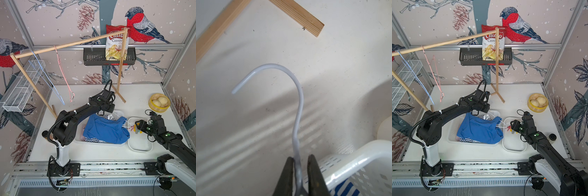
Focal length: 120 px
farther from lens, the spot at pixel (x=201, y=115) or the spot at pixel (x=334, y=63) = the spot at pixel (x=334, y=63)
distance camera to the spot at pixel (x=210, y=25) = 8 in
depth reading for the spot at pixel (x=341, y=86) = 9 in
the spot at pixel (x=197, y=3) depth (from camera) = 8 in
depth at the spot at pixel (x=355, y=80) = 9 in
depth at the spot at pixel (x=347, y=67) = 9 in
